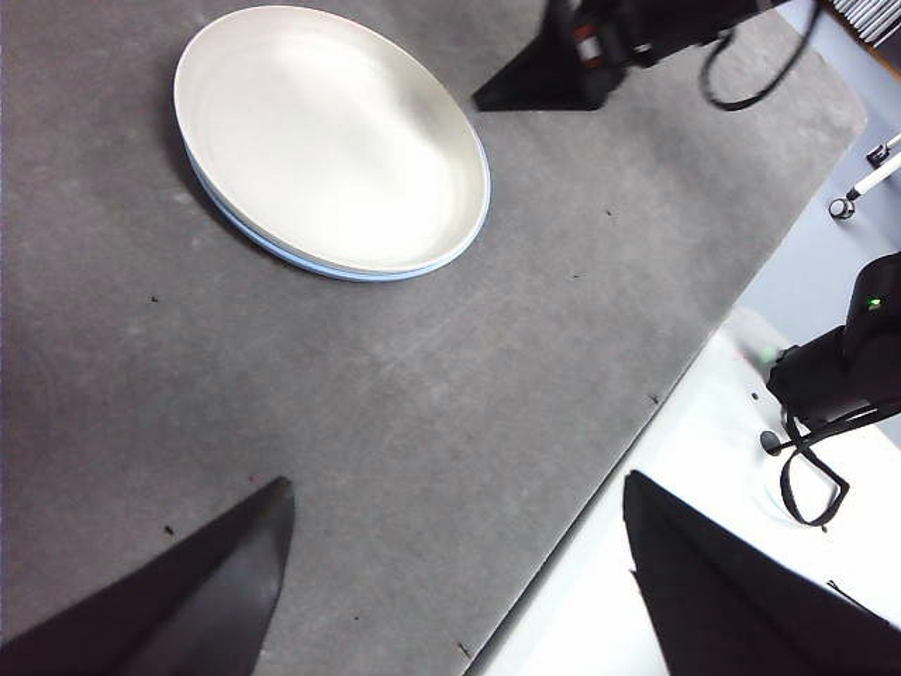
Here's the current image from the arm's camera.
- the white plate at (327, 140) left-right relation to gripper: left
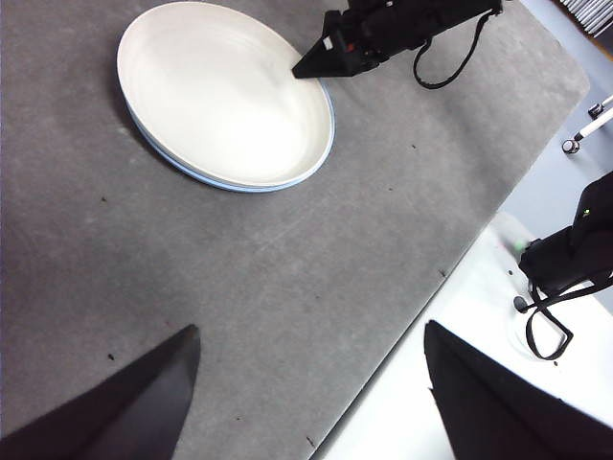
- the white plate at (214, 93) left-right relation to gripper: left
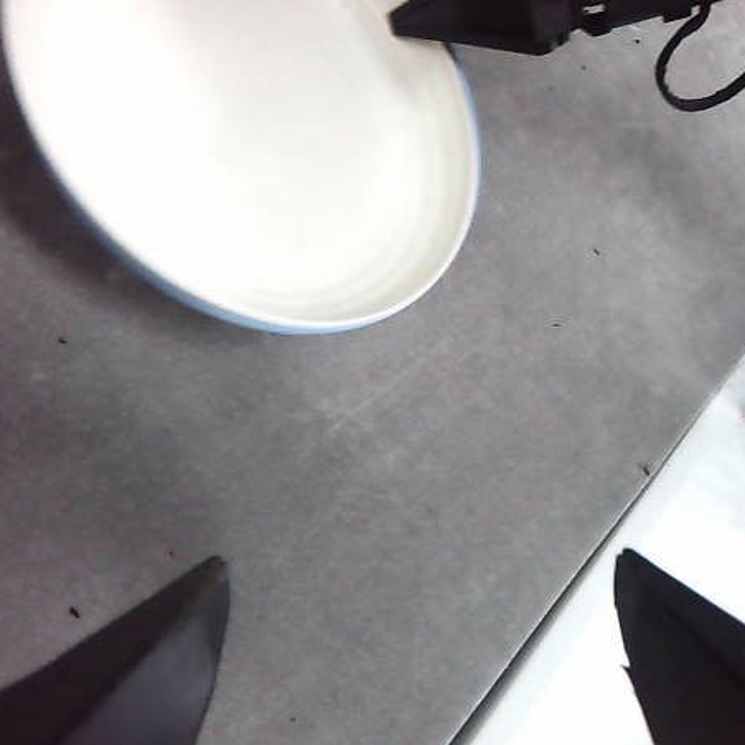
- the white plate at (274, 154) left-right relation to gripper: left
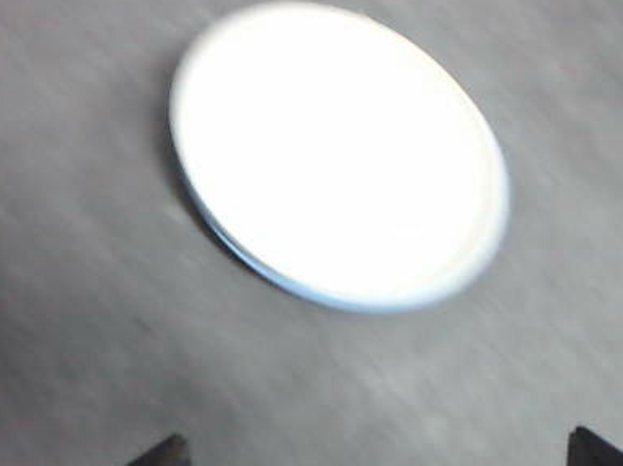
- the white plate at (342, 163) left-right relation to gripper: left
